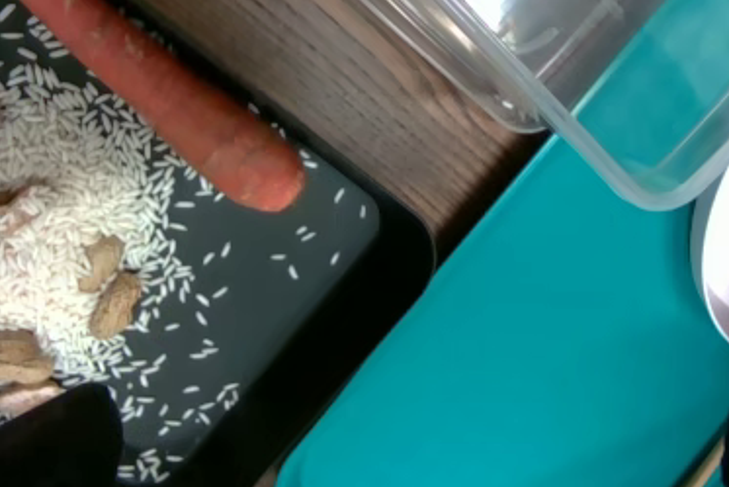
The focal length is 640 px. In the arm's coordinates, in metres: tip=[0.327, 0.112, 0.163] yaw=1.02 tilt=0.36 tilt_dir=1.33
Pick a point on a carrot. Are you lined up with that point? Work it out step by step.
Carrot: at (219, 139)
Going straight down, the gripper lands at: (284, 157)
Offset right in the picture ≈ -0.020 m
Offset up in the picture ≈ 0.008 m
Picture right, in the arm's axes = (cos(yaw), sin(yaw)) = (cos(1.02), sin(1.02)) = (0.523, 0.852)
Picture up, in the arm's axes = (-sin(yaw), cos(yaw)) = (-0.852, 0.523)
Move = offset right · picture right + offset up · picture up = -0.020 · (0.523, 0.852) + 0.008 · (-0.852, 0.523) = (-0.017, -0.013) m
New position = tip + move = (0.327, 0.112) + (-0.017, -0.013) = (0.310, 0.099) m
Length of the move = √((-0.017)² + (-0.013)²) = 0.021 m
Lined up (within 0.02 m)? 0.021 ≥ 0.02, so no
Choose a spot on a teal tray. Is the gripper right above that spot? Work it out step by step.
Teal tray: at (520, 425)
Going straight down, the gripper lands at: (284, 157)
Offset right in the picture ≈ 0.119 m
Offset up in the picture ≈ -0.170 m
Picture right, in the arm's axes = (cos(yaw), sin(yaw)) = (cos(1.02), sin(1.02)) = (0.523, 0.852)
Picture up, in the arm's axes = (-sin(yaw), cos(yaw)) = (-0.852, 0.523)
Move = offset right · picture right + offset up · picture up = 0.119 · (0.523, 0.852) + (-0.170) · (-0.852, 0.523) = (0.207, 0.012) m
New position = tip + move = (0.327, 0.112) + (0.207, 0.012) = (0.534, 0.124) m
Length of the move = √(0.207² + 0.012²) = 0.207 m
Lined up (within 0.02 m)? 0.207 ≥ 0.02, so no
